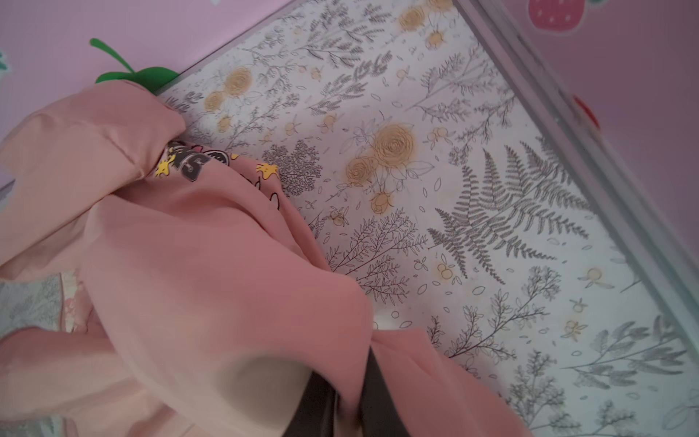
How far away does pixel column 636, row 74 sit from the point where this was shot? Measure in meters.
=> 0.210 m, roughly.
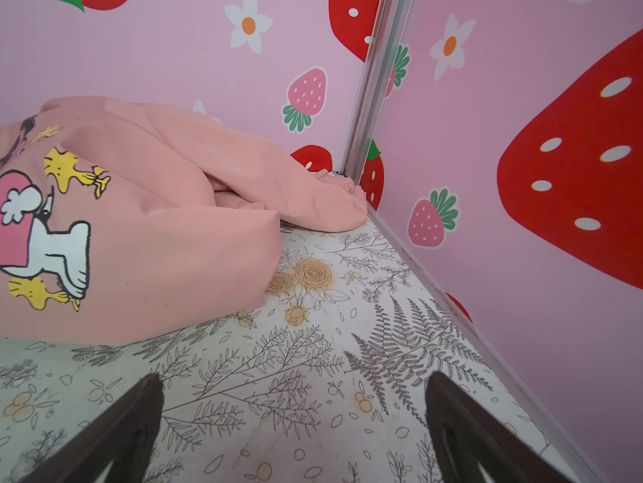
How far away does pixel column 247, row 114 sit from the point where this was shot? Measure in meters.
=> 0.433 m, roughly.
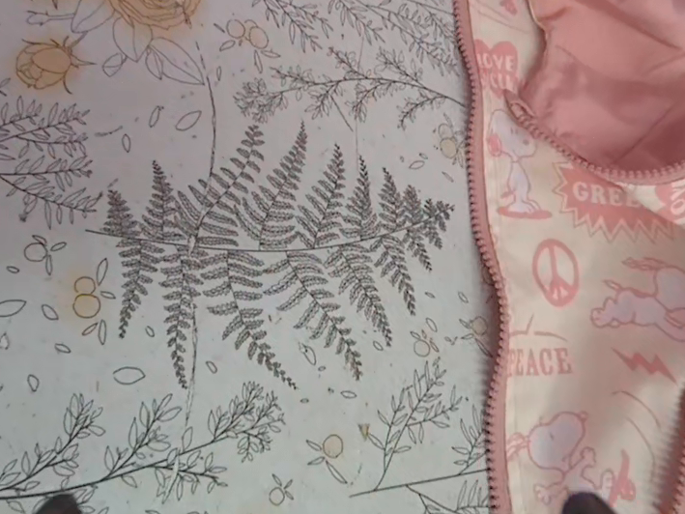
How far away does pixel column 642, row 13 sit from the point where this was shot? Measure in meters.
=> 0.321 m, roughly.
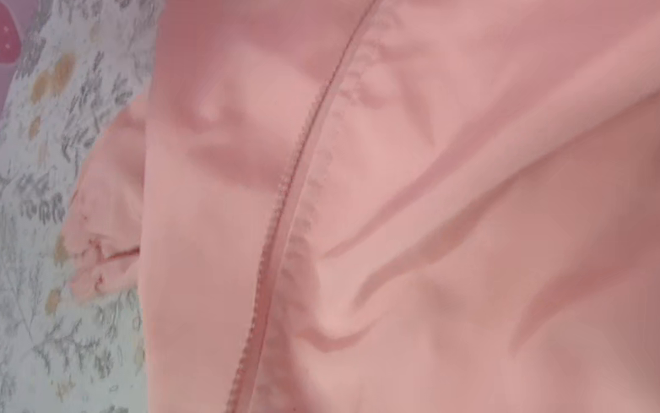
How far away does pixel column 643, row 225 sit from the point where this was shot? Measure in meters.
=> 0.161 m, roughly.
